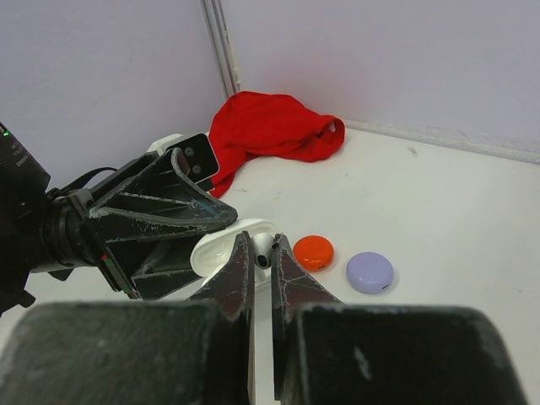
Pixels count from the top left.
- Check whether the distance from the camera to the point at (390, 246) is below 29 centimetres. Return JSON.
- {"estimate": false}
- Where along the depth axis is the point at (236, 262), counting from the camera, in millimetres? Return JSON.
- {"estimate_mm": 106}
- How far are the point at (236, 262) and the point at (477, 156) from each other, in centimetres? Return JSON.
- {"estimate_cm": 53.0}
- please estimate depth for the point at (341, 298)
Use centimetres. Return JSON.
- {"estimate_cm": 34.7}
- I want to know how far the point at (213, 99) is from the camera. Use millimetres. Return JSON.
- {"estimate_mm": 814}
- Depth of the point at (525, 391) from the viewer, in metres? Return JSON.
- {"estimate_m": 0.250}
